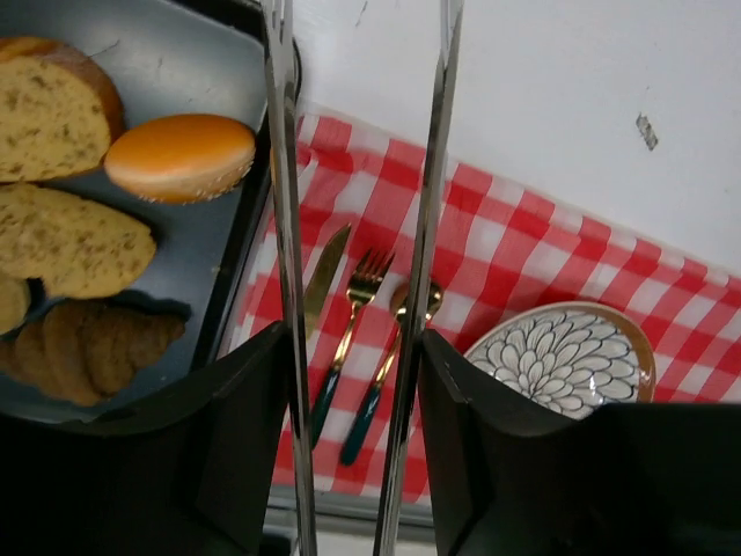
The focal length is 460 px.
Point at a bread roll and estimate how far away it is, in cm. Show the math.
Location: (186, 156)
Edge pixels: (105, 158), (252, 158)
Span in pixels = 252 - 105 = 147 px
Physical span ≈ 8.1 cm
Depth = focal length * physical span / span in pixels = 460 * 8.1 / 147 = 25.3 cm
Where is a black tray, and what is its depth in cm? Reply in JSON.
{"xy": [176, 57], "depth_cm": 27.6}
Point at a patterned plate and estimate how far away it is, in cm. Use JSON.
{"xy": [574, 356], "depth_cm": 40.2}
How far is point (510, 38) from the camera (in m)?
0.31
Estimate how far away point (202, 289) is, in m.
0.33
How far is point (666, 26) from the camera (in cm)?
32.8
